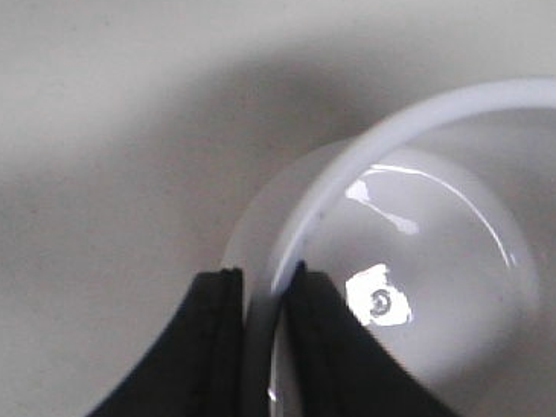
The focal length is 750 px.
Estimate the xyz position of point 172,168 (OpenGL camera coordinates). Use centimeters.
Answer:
(-2.9, 1.1, -20.2)

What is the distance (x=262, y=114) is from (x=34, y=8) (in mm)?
68

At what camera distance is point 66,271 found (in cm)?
19.4

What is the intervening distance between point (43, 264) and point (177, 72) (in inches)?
2.45

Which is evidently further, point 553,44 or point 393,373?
point 553,44

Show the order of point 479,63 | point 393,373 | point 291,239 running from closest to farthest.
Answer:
point 393,373, point 291,239, point 479,63

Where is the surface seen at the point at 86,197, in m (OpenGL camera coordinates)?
(-0.051, 0.003, -0.196)

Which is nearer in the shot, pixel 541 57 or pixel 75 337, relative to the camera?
pixel 75 337

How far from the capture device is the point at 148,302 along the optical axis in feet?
0.652

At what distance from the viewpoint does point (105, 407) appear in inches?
3.13

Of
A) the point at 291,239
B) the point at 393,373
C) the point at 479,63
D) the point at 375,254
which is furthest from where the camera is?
the point at 479,63

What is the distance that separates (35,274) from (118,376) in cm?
3.4

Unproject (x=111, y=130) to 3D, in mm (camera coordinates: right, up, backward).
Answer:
(-45, 21, -198)

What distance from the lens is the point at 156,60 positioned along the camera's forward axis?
202mm

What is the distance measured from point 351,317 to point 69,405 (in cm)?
11.4

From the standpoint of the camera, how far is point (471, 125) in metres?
0.148

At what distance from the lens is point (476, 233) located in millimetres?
188

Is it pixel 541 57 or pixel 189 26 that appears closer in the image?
pixel 189 26

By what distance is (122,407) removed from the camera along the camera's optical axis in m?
0.079

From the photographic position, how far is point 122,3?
20.1 cm

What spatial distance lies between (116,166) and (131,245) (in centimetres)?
2.1

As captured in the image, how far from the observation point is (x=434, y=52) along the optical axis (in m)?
0.224

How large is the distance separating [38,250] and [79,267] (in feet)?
0.037
